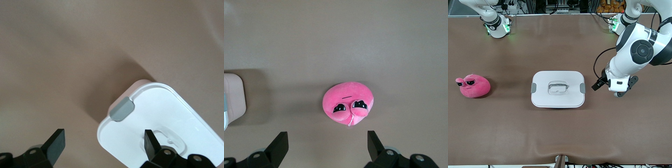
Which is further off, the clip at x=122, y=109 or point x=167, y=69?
point x=167, y=69
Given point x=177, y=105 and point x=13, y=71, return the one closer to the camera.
point x=177, y=105
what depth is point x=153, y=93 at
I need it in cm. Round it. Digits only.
31
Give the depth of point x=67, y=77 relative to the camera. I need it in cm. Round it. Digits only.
46
